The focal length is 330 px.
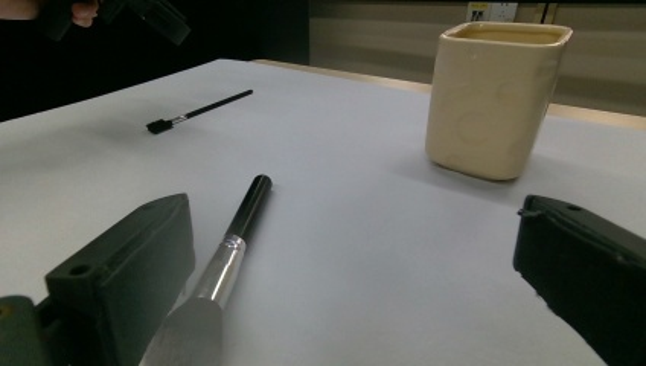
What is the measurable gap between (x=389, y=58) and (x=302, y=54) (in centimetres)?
44.5

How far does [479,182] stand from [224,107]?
0.333 metres

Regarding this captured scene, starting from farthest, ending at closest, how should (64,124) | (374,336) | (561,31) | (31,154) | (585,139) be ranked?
(64,124), (31,154), (585,139), (561,31), (374,336)

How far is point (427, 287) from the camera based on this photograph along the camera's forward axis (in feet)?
0.627

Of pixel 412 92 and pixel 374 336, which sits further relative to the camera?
pixel 412 92

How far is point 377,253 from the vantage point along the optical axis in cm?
21.5

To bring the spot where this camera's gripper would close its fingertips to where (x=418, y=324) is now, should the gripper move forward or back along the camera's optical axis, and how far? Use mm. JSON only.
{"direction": "forward", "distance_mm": 60}

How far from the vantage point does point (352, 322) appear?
0.576ft

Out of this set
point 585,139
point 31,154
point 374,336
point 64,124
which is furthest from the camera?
point 64,124

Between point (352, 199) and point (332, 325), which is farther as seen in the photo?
point (352, 199)

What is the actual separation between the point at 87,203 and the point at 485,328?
31.0 centimetres

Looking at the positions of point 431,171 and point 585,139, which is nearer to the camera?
point 431,171

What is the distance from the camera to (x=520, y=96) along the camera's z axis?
226mm

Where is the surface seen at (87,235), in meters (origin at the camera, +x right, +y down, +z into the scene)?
(-0.176, 0.040, 0.246)

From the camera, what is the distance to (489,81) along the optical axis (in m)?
0.232

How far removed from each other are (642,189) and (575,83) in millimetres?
1265

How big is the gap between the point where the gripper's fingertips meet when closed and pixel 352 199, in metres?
0.154

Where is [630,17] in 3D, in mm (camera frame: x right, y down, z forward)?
(996, -532, 1070)

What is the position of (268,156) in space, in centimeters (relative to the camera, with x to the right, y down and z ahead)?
(-5.3, -2.6, 33.1)

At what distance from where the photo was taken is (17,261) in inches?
8.93

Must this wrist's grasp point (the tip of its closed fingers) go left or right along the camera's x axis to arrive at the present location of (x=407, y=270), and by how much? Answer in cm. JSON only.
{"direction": "right", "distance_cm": 4.3}

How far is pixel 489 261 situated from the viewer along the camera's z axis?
0.671ft

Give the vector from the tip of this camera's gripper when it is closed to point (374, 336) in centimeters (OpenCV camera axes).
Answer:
(1.8, 7.2, 5.6)

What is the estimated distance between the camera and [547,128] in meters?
0.350

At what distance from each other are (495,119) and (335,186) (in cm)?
13.2

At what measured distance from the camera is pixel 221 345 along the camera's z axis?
16.7 centimetres

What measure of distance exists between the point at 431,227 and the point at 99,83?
89.6 cm
